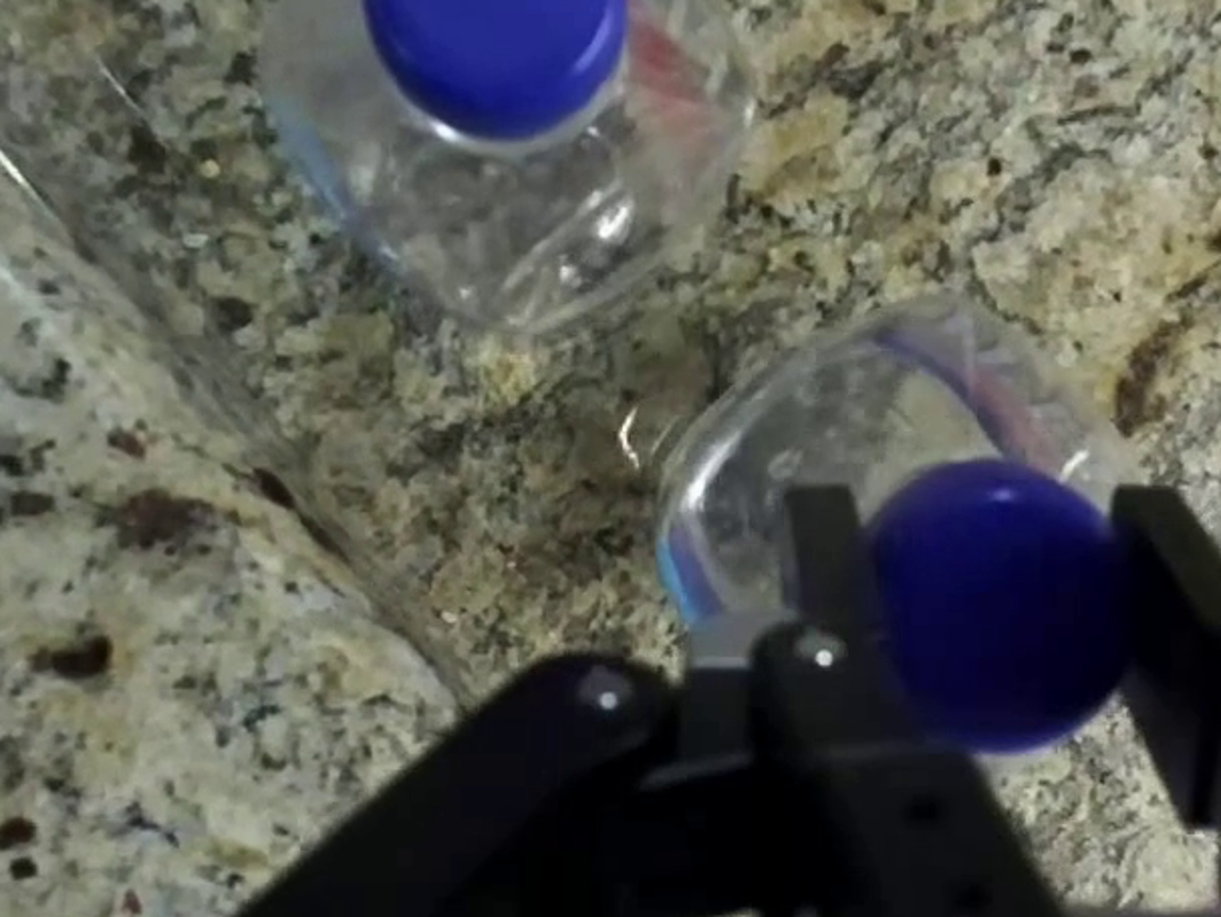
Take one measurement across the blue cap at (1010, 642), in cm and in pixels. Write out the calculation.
True size ~ 3.2 cm
Edge pixels: (980, 459), (1028, 749)
Size in the image = sqrt((1028 - 980)**2 + (749 - 459)**2) = 294 px
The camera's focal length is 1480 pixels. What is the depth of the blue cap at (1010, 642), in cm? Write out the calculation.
Depth = focal length * true size / size in the image = 1480 * 3.2 / 294 = 16.1 cm
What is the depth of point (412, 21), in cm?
16.3
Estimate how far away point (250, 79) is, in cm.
33.7
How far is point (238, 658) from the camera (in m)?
0.229
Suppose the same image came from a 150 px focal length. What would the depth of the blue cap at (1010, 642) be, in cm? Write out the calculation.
Depth = focal length * true size / size in the image = 150 * 3.2 / 294 = 1.6 cm
